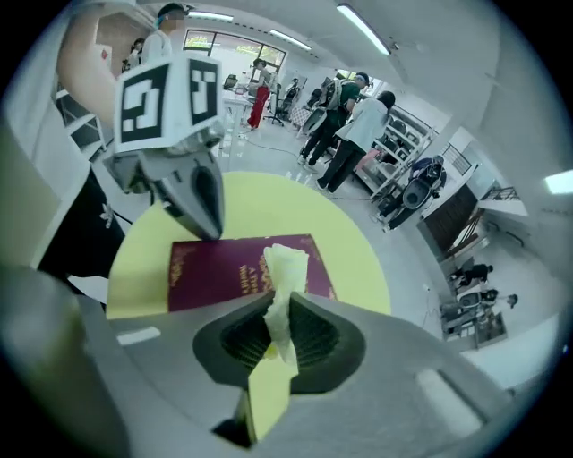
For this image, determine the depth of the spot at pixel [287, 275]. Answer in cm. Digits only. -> 10.5
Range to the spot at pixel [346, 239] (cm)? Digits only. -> 34.6
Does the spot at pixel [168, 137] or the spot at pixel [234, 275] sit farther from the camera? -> spot at pixel [234, 275]
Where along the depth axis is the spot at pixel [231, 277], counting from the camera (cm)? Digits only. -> 15.3
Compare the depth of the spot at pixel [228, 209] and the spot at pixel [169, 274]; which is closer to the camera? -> spot at pixel [169, 274]
